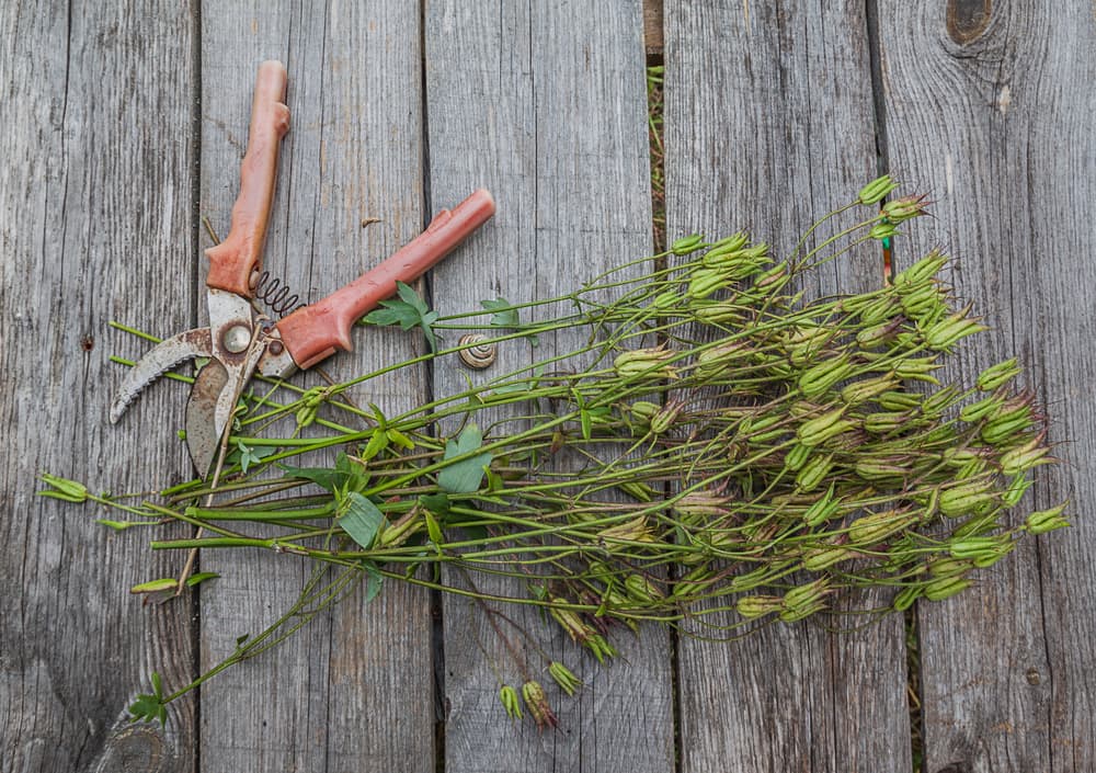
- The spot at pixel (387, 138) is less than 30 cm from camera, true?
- No.
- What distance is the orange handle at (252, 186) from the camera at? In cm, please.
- 56.8 cm.
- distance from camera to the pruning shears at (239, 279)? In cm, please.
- 56.1 cm.
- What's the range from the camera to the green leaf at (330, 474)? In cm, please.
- 51.9 cm.
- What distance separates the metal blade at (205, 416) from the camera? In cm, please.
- 55.8 cm.
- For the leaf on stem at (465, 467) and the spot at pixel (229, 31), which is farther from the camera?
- The spot at pixel (229, 31).
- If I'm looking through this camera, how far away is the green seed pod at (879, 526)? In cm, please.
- 52.2 cm.
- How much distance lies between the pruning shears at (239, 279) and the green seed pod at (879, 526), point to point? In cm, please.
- 32.9 cm.
